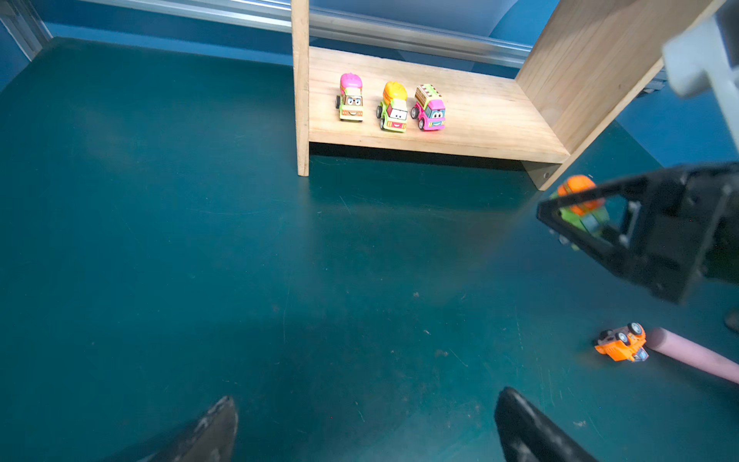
Input: Retreating from the orange-topped truck at (x=576, y=185): gripper down or up in the image?
Output: down
Input: Is the orange car at (x=622, y=342) within a 160 millimetres straight-line reach from the fingertips of the gripper? Return a boolean.
Output: false
Input: If the gripper moves right, does it get farther from the orange-topped truck at (x=576, y=185)? Return a boolean.
Output: false
Input: Would a 200 millimetres advance of the gripper push its fingertips past the spot where they're even with the orange-topped truck at (x=576, y=185)? Return a boolean.
Output: true
